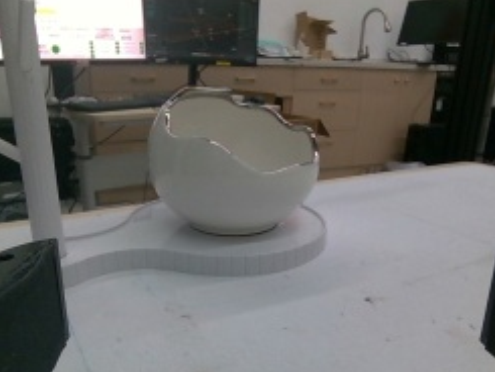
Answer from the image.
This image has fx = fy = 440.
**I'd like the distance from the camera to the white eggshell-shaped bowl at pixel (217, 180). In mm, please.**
I'd say 299 millimeters.

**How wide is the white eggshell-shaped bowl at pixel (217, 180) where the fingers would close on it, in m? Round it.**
I'd put it at 0.12 meters.

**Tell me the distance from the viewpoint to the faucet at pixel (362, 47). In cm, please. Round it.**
Roughly 317 centimeters.

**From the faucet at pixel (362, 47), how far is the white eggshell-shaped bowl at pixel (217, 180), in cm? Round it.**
Looks like 331 centimeters.

